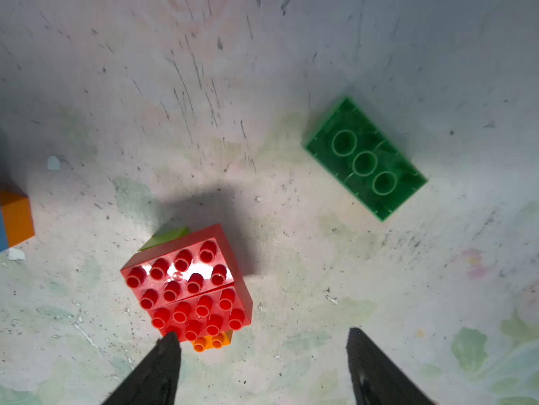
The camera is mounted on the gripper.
**Question:** Could you tell me how long the dark green lego brick seen at (350, 146) is in the real world? In millimeters, please. Roughly is fine. Reply in plain English.
**Answer:** In real life, the dark green lego brick seen at (350, 146) is about 65 mm long.

**Question:** From where this photo was taken, how far away is the dark green lego brick seen at (350, 146)? In millimeters, please. Roughly is fine. Reply in plain English.
**Answer:** The dark green lego brick seen at (350, 146) is at a depth of 127 mm.

